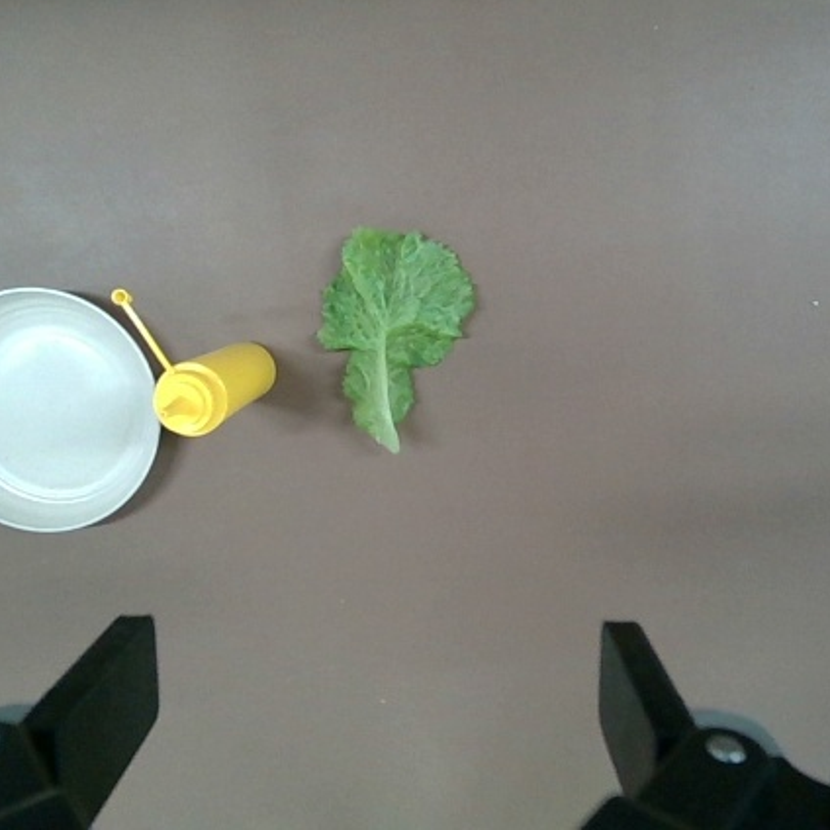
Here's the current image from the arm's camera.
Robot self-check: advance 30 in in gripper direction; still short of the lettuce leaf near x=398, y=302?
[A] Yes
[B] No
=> B
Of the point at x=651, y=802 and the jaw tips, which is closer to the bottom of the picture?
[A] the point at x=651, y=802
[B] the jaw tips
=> A
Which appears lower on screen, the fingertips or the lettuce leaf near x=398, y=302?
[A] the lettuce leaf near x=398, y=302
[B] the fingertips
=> B
